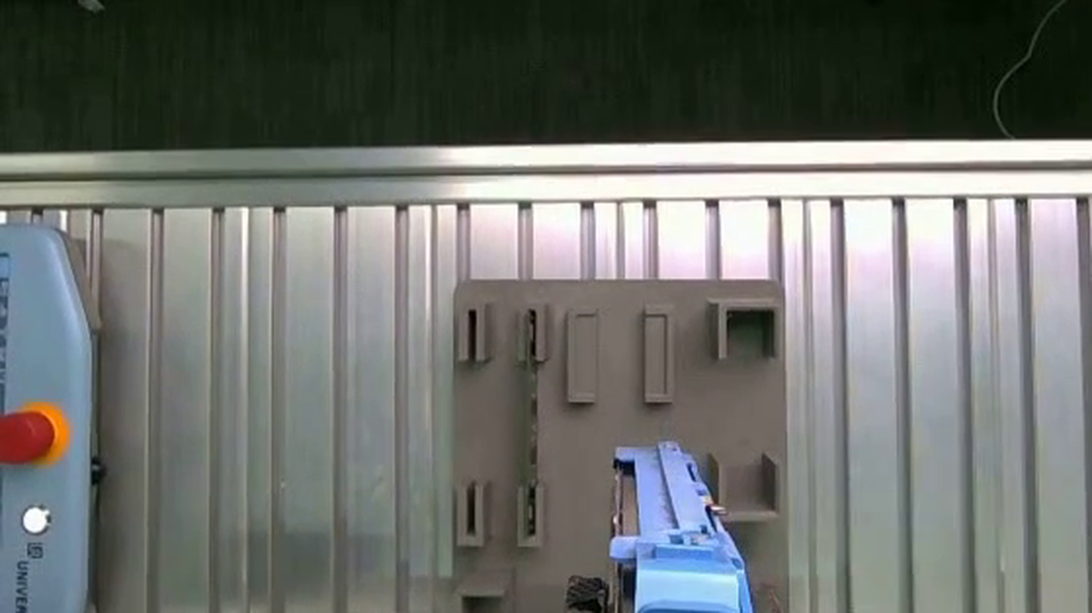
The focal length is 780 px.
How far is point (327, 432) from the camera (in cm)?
48.7
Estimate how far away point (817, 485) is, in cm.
48.9
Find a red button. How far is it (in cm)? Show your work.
Location: (28, 434)
Edge pixels: (27, 412), (27, 461)
Span in pixels = 461 - 412 = 49 px
True span: about 2.7 cm
Depth = focal length * true span / span in pixels = 780 * 2.7 / 49 = 43.0 cm
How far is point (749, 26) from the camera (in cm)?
131.5
